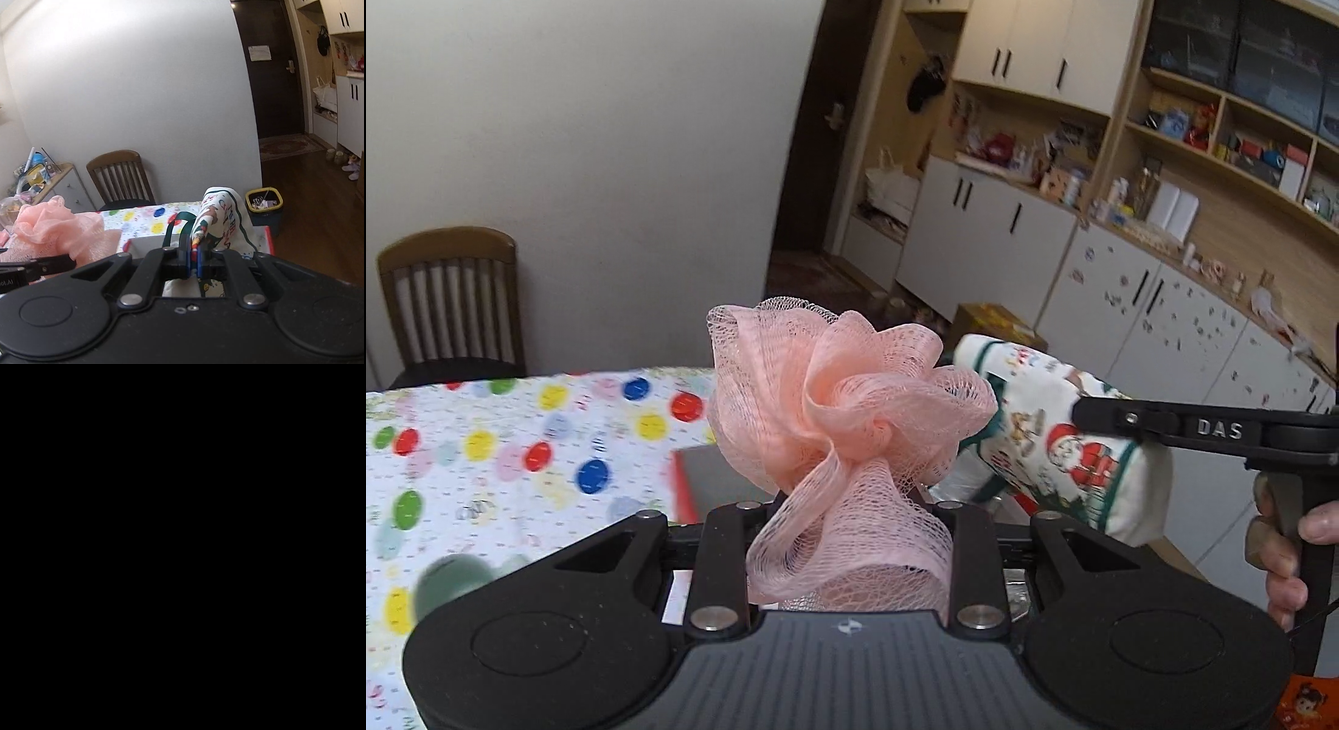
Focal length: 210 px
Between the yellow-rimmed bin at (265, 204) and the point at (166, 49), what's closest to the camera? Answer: point at (166, 49)
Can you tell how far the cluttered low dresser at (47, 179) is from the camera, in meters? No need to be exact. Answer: 1.2
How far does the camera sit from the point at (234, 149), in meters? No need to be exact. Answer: 1.3
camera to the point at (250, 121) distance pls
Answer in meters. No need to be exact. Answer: 1.2
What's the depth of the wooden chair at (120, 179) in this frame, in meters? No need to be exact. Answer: 1.4
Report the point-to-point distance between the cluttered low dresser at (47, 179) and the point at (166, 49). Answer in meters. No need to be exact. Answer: 1.1
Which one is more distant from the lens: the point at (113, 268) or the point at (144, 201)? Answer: point at (144, 201)
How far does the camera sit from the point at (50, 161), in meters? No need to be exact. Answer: 1.3
